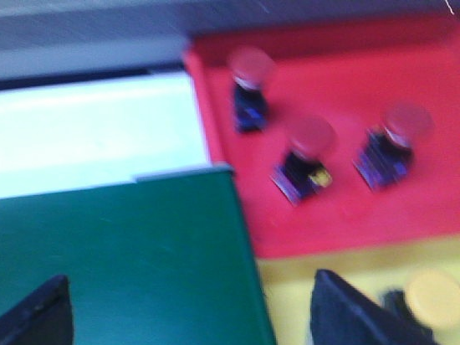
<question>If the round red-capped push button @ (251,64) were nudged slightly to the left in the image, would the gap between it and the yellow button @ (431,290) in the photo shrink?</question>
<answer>No</answer>
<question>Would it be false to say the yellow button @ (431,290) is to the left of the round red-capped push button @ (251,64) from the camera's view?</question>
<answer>Yes</answer>
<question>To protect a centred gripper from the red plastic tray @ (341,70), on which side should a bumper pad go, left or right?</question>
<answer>Right</answer>
